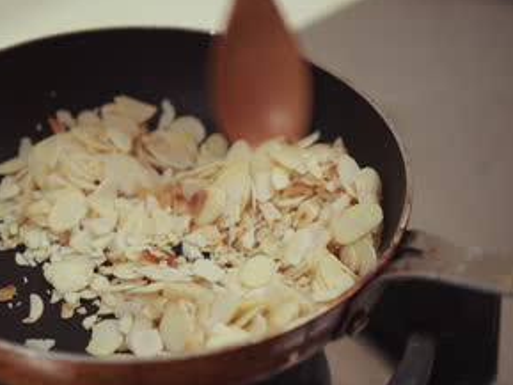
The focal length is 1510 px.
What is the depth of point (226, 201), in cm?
60.6
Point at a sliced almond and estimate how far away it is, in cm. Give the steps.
Location: (176, 327)
Edges: (174, 350), (178, 302)
Size in pixels = √((178 − 174)² + (350 − 302)²) = 48 px
Real size ≈ 1.7 cm
Depth = focal length × real size ÷ size in pixels = 1510 × 1.7 ÷ 48 = 53.5 cm
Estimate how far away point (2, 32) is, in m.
0.78
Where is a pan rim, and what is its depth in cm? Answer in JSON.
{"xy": [80, 355], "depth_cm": 48.5}
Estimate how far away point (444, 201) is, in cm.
68.1
